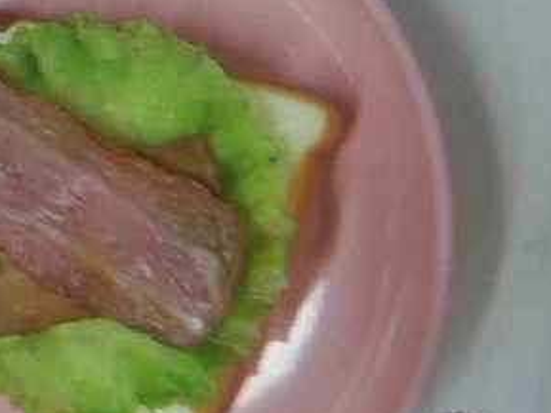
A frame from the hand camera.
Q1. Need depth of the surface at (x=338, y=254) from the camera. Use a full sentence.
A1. By my estimate, the surface at (x=338, y=254) is 26.0 cm from the camera.

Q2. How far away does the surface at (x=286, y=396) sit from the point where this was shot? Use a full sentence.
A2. The surface at (x=286, y=396) appears at a camera distance of 26.3 cm.

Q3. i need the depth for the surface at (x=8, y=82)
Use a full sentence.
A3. The distance from the camera to the surface at (x=8, y=82) is 25.7 cm.

